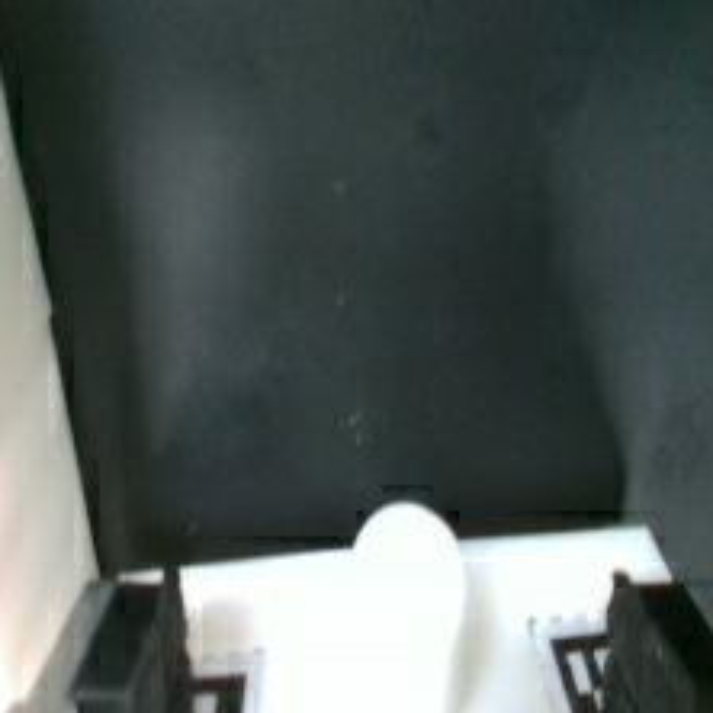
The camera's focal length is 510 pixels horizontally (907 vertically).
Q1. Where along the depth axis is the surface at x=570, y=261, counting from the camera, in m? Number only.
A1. 0.099

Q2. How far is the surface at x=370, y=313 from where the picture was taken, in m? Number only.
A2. 0.100

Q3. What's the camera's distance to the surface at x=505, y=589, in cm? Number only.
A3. 9.7

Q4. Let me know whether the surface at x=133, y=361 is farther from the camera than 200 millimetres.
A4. No.

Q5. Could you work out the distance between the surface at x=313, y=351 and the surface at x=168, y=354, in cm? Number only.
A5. 2.8

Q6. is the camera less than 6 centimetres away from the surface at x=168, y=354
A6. No.

